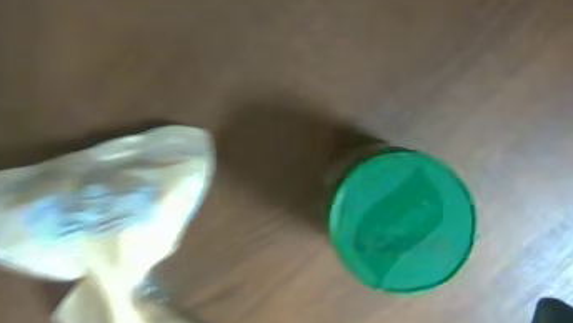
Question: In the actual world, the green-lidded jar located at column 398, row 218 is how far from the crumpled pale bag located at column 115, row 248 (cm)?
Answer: 13.5

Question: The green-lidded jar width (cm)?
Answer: 6.4

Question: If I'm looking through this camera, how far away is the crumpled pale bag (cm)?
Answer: 26.3

